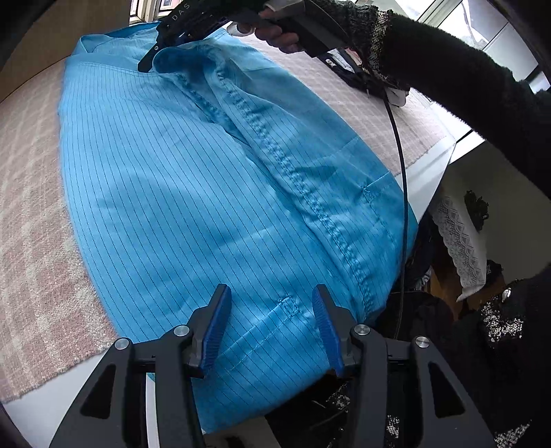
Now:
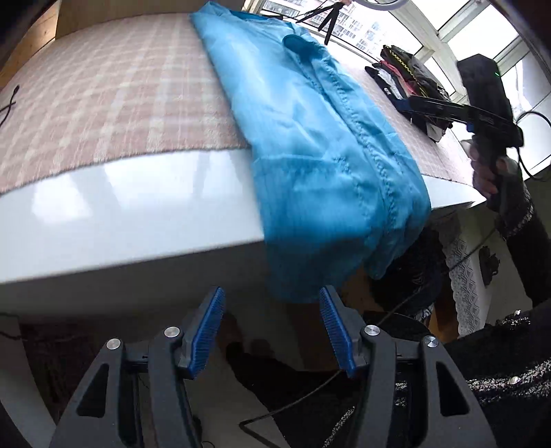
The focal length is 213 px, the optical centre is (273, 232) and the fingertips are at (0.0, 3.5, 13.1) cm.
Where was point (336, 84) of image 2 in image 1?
[243, 106]
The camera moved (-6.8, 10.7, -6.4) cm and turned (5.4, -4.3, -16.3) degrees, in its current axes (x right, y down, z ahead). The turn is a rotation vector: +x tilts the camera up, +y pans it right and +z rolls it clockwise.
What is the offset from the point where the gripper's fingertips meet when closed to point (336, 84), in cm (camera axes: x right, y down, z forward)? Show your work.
In image 1: (243, 106)
Lens distortion: too large to triangulate
Depth ≈ 22.9 cm
Right of the camera ≈ 8.6 cm
Down from the camera ≈ -20.1 cm
From the fingertips = (right, down, depth) − fingertips = (8.6, -20.1, 22.9) − (0.0, 3.5, 13.1) = (8.6, -23.6, 9.8) cm
Between the fingers? no
